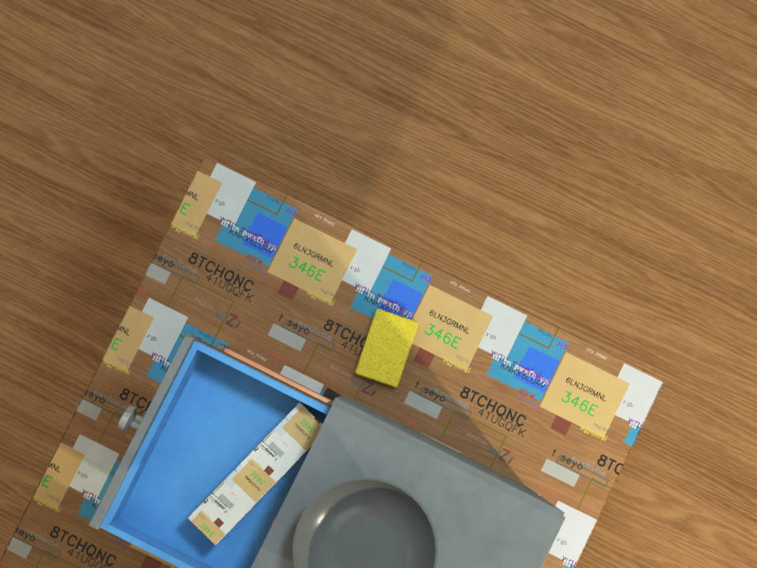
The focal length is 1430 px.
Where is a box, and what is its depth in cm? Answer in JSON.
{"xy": [257, 474], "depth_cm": 178.8}
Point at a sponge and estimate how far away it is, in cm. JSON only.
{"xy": [386, 348], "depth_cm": 219.9}
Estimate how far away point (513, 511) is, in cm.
173.3
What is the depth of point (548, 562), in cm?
220.1
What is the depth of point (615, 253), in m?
2.932
